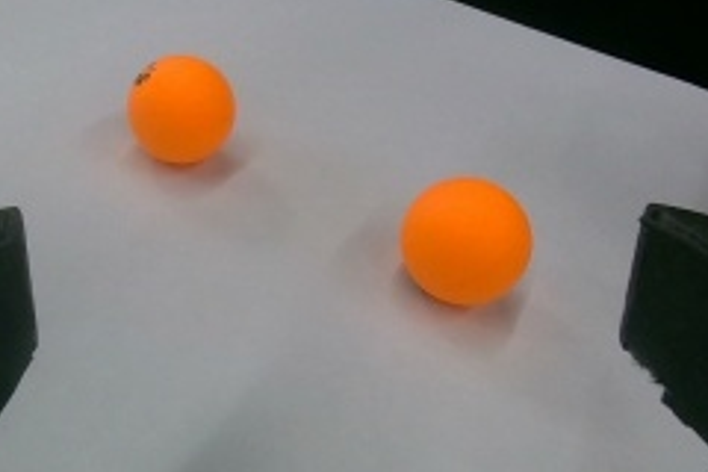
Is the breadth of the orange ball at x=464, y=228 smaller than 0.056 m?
Yes
